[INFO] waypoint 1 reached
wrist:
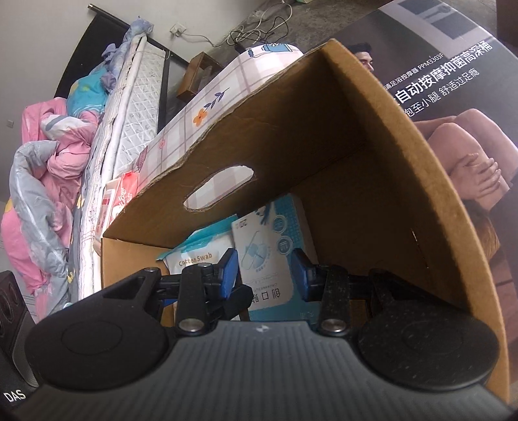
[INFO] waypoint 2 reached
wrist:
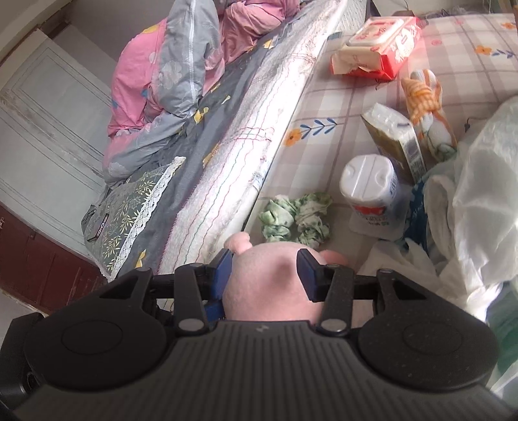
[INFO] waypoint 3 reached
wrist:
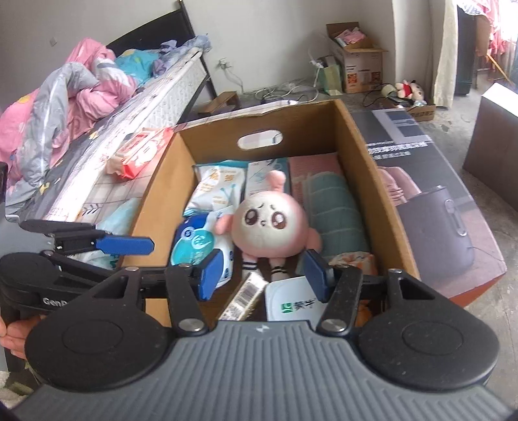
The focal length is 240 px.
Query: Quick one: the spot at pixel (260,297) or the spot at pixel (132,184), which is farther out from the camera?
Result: The spot at pixel (132,184).
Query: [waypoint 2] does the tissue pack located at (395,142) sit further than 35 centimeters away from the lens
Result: No
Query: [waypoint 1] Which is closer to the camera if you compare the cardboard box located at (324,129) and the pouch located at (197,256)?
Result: Going with the cardboard box.
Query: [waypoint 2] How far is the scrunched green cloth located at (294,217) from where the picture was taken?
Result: About 26.5 centimeters.
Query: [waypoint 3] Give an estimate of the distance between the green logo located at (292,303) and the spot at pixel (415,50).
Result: Close to 161.4 centimeters.
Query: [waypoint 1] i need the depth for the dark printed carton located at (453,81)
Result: Approximately 19.4 centimeters.
